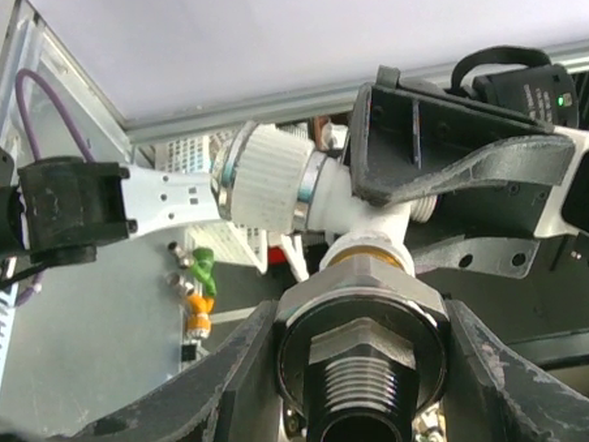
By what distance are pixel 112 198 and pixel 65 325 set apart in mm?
230

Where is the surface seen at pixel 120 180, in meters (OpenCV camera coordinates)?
(-0.145, -0.034, 0.501)

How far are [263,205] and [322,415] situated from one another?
132 mm

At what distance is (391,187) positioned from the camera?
0.186 metres

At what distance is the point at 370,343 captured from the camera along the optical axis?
10.4 centimetres

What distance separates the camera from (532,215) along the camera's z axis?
26.1cm

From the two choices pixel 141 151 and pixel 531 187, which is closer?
pixel 531 187

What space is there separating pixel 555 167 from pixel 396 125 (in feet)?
0.246

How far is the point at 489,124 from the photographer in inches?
9.42

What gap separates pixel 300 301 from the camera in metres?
0.124

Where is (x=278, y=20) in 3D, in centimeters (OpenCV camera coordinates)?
(-1.9, -25.5, 72.9)

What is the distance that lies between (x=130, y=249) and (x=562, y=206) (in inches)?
26.27

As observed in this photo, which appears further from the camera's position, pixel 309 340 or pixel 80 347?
pixel 80 347

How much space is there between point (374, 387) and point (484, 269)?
187mm

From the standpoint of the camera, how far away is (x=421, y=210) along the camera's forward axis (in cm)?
23.5

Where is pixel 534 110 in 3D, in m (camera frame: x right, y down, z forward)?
(0.138, -0.064, 0.308)

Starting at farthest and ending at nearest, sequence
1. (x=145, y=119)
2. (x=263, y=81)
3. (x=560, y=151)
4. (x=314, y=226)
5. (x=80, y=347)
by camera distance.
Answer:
(x=145, y=119)
(x=263, y=81)
(x=80, y=347)
(x=560, y=151)
(x=314, y=226)

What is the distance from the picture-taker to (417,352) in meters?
0.117

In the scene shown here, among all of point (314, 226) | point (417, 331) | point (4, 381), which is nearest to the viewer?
point (417, 331)

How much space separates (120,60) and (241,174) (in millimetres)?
657

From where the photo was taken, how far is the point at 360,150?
7.89 inches

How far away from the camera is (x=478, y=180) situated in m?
0.224

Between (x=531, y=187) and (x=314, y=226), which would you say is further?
(x=531, y=187)
